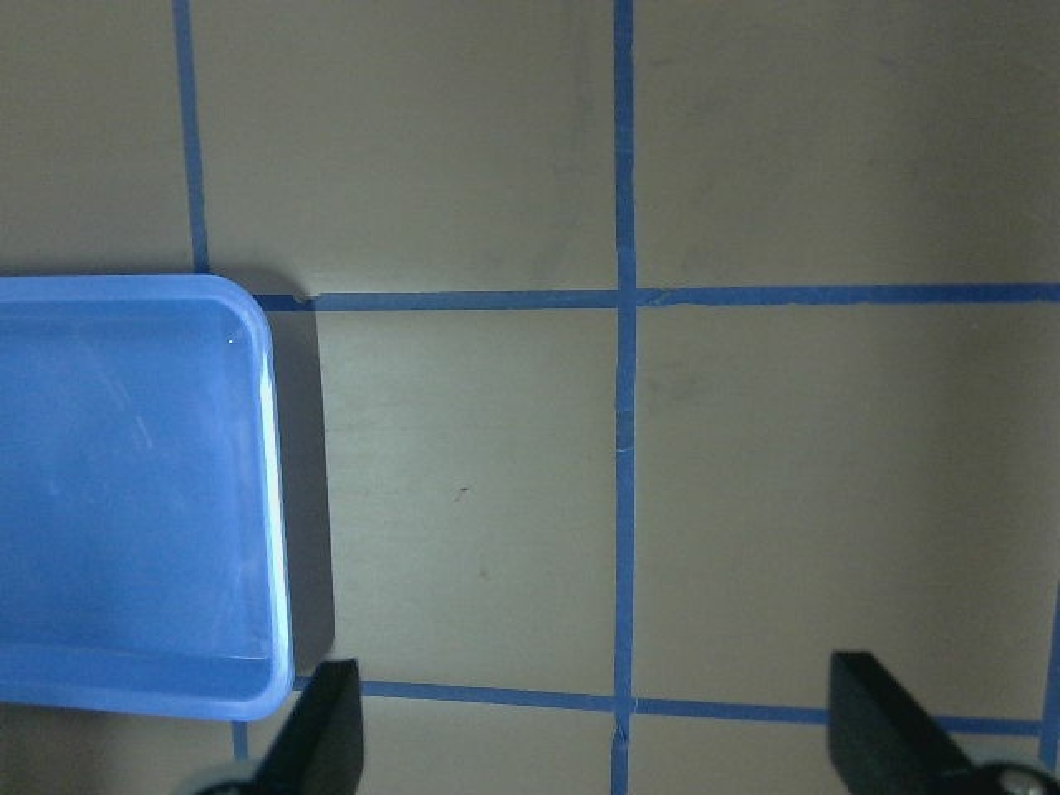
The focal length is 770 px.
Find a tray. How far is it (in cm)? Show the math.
Position in the image: (131, 499)
Edge pixels: (147, 275), (147, 714)
Apparent span = 714 − 275 = 439 px
Physical span ≈ 26.4 cm
Distance from the camera = focal length × physical span ÷ apparent span = 770 × 26.4 ÷ 439 = 46.3 cm
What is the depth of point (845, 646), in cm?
43.7
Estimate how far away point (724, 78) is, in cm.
39.4
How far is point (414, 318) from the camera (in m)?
0.435
